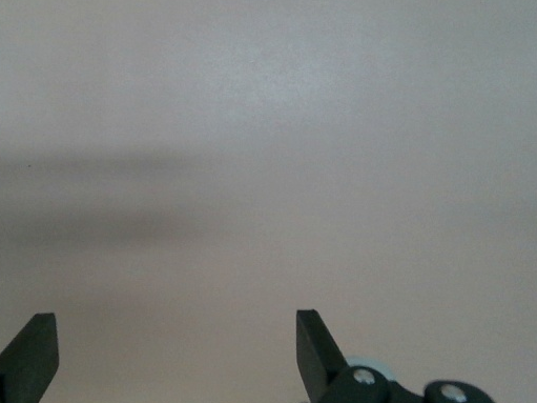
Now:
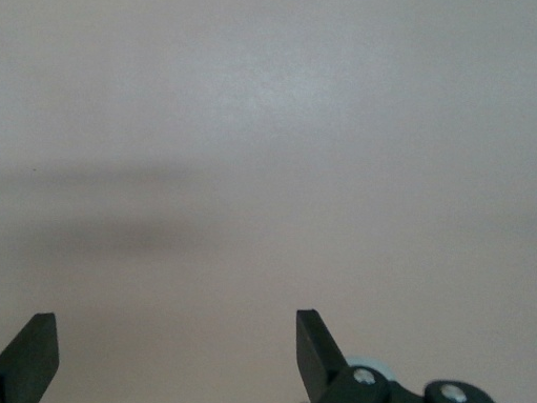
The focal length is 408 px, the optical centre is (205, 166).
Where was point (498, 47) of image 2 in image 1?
[511, 40]
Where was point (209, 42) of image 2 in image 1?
[210, 34]
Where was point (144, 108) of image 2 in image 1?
[142, 103]
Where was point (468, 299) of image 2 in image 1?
[474, 298]
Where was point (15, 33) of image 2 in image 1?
[8, 24]
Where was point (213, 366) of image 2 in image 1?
[214, 366]
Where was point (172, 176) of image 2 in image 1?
[172, 173]
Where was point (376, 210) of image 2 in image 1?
[381, 208]
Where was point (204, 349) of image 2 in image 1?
[204, 349]
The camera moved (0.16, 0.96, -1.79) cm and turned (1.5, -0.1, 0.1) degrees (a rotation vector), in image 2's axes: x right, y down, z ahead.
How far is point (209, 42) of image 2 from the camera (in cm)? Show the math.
In image 1: (210, 34)
Lens distortion: small
Without the rotation = (210, 34) rotated by (-1.5, 0.1, -0.1) degrees = (210, 46)
Shift in y = 46 - 42 = 4 px, too small to triangulate
Depth ≈ 55.8 cm
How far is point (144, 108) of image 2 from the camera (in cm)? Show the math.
In image 1: (142, 103)
Lens distortion: small
Without the rotation = (142, 103) rotated by (-1.5, 0.1, -0.1) degrees = (143, 114)
Shift in y = 114 - 108 = 6 px, too small to triangulate
Depth ≈ 56.9 cm
